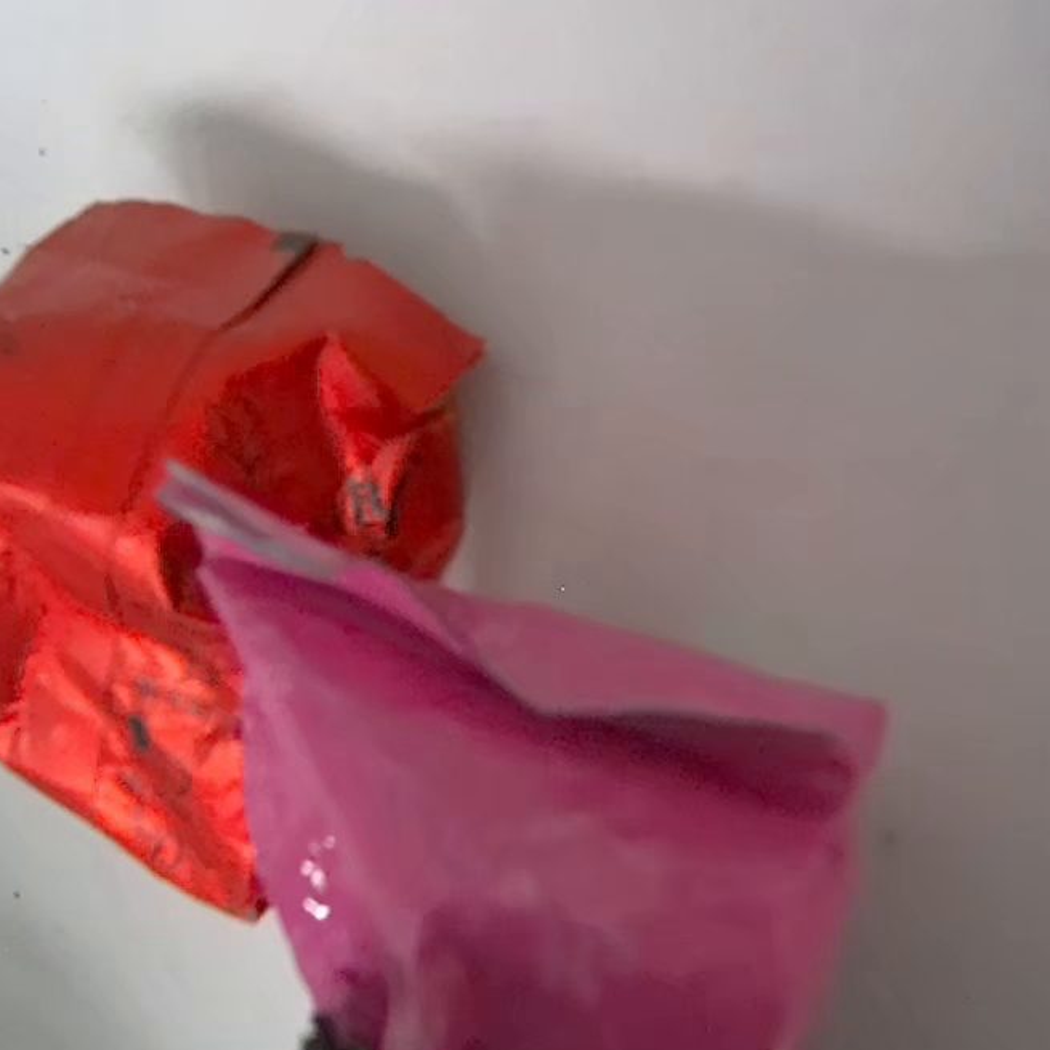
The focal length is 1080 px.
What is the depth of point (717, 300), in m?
0.087
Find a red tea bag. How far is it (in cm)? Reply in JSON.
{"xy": [109, 534], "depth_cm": 9.3}
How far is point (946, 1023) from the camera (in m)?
0.088
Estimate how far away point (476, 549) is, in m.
0.106
